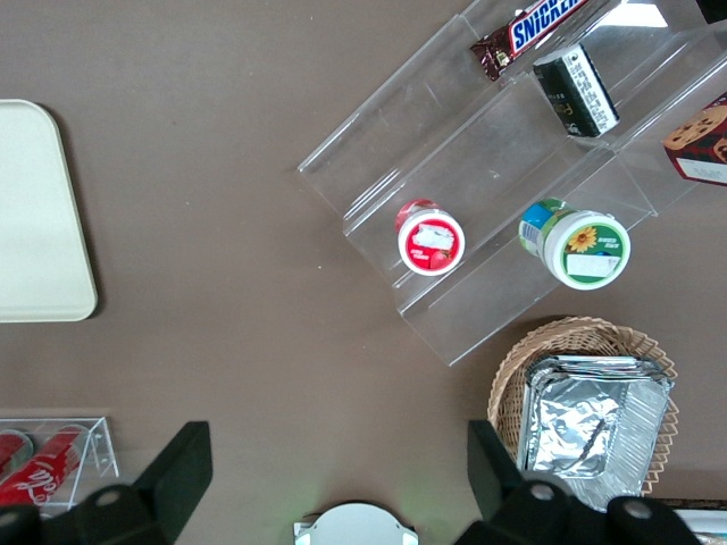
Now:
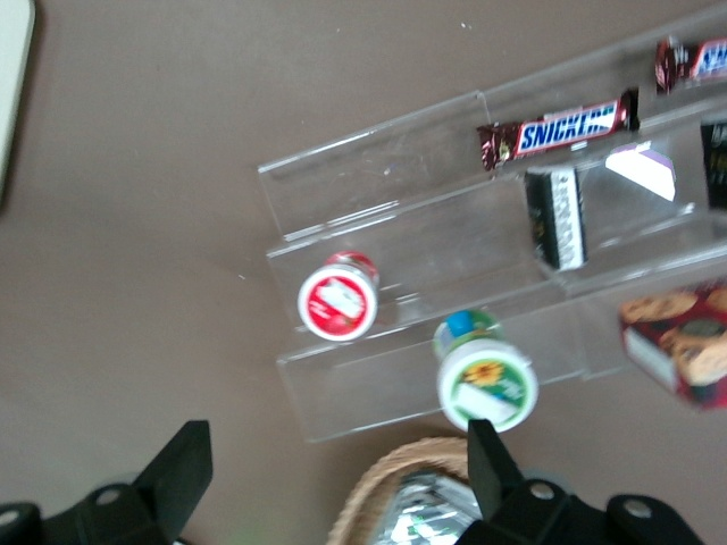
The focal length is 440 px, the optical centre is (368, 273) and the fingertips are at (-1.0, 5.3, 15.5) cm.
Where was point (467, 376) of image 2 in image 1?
[570, 248]
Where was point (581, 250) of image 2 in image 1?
[611, 111]
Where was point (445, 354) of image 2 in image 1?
[543, 241]
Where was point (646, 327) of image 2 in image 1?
[696, 146]
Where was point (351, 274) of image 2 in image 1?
[433, 214]
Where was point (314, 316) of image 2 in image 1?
[417, 262]
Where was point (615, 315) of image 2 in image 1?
[661, 151]
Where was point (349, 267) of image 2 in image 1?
[427, 210]
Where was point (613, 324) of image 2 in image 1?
[663, 159]
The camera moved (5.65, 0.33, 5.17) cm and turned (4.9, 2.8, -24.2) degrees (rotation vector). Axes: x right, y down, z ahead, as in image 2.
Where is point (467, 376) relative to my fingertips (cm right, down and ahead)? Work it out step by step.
Same point in image 1: (570, 248)
Lens distortion: small
Corrected for the turn = (570, 248) rotated by (-4.9, -2.8, 24.2) degrees = (531, 364)
Parallax in x = 531 − 467 = 64 px
Pixels from centre = 531 − 368 = 163 px
Depth = (focal length × move right − pixels from centre × move ahead) ÷ parallax = (440 × 5.65 − 163 × 5.17) ÷ 64 = (2486 − 842.71) ÷ 64 = 1643.29 ÷ 64 = 25.7 cm
Right of the camera = (x − centre x) × depth ÷ focal length = (467 − 368) × 25.7 ÷ 440 = 5.8 cm
Down from the camera = (y − centre y) × depth ÷ focal length = (376 − 273) × 25.7 ÷ 440 = 6.0 cm
From the fingertips = (right, down, depth) − fingertips = (5.8, 6.0, 25.7) − (-1.0, 5.3, 15.5) = (6.8, 0.7, 10.2) cm
Between the fingers? no
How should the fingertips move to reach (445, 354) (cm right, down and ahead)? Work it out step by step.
Same point in image 1: (543, 241)
Lens distortion: small
Corrected for the turn = (543, 241) rotated by (-4.9, -2.8, 24.2) degrees = (510, 347)
Parallax in x = 510 − 445 = 65 px
Pixels from centre = 510 − 368 = 142 px
Depth = (focal length × move right − pixels from centre × move ahead) ÷ parallax = (440 × 5.65 − 142 × 5.17) ÷ 65 = (2486 − 734.14) ÷ 65 = 1751.86 ÷ 65 = 27.0 cm
Right of the camera = (x − centre x) × depth ÷ focal length = (445 − 368) × 27.0 ÷ 440 = 4.7 cm
Down from the camera = (y − centre y) × depth ÷ focal length = (354 − 273) × 27.0 ÷ 440 = 5.0 cm
From the fingertips = (right, down, depth) − fingertips = (4.7, 5.0, 27.0) − (-1.0, 5.3, 15.5) = (5.7, -0.3, 11.5) cm
Between the fingers? no
